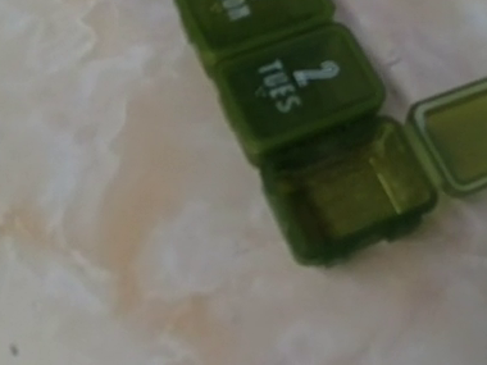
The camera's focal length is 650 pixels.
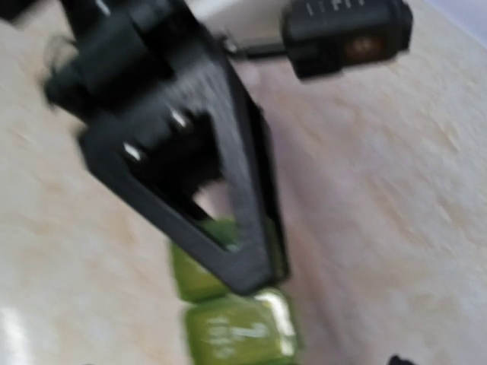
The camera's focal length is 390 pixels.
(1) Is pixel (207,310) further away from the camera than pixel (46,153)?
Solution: no
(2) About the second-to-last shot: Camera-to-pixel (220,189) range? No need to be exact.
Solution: Somewhere near 7 inches.
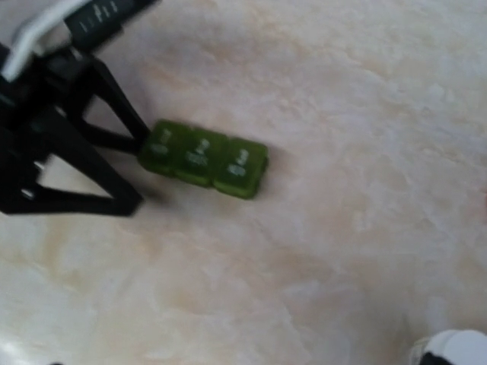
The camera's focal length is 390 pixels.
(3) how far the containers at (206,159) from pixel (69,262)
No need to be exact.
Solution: The distance is about 5 inches.
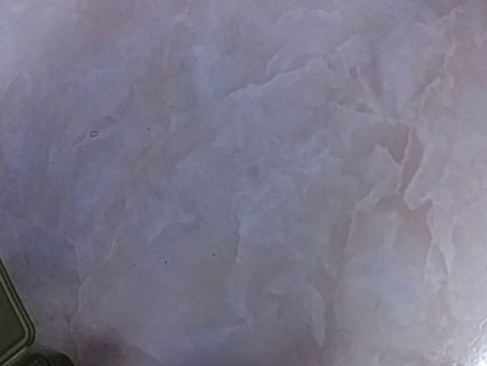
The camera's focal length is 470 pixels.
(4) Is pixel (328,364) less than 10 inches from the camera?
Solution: yes
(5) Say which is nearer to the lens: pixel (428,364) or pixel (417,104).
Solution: Pixel (428,364), by the look of it.
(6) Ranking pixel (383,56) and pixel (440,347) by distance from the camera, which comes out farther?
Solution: That would be pixel (383,56).
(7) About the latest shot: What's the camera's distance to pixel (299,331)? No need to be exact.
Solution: 6 inches, roughly.
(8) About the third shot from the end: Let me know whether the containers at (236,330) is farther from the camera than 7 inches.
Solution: no
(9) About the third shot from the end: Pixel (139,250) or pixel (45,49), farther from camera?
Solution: Looks like pixel (45,49).
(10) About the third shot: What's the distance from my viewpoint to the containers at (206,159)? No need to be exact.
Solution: About 10 inches.
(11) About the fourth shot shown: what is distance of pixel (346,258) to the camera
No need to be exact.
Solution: Close to 6 inches.
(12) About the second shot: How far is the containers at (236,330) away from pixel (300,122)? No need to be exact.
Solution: That's roughly 10 inches.
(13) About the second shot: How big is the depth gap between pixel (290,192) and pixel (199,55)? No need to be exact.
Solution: 6 inches more distance.
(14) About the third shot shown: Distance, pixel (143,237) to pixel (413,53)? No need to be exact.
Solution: That's roughly 11 inches.
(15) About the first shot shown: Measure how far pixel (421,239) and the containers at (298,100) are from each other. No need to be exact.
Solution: Roughly 2 inches in a straight line.
